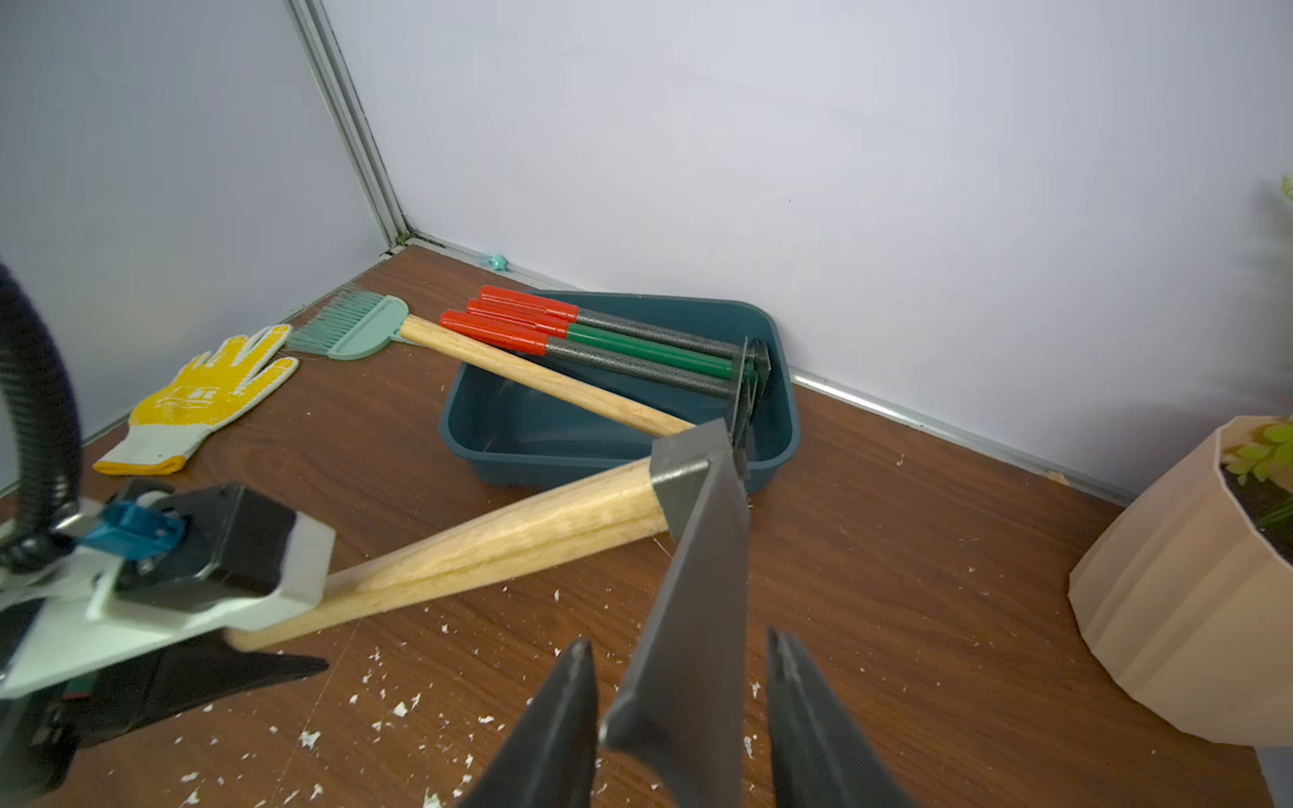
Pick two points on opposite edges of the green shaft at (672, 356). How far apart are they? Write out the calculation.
Actual size ≈ 20.2 cm
Edges: (568, 331), (731, 370)
Apparent size = sqrt((731 - 568)^2 + (370 - 331)^2) = 168 px
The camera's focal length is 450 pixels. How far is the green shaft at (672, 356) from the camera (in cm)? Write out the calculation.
Distance = focal length * actual size / apparent size = 450 * 20.2 / 168 = 54.1 cm
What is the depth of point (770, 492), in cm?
48.9
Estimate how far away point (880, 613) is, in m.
0.409
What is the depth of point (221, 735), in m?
0.338
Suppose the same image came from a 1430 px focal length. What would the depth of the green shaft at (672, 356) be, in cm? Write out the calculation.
Distance = focal length * actual size / apparent size = 1430 * 20.2 / 168 = 171.9 cm
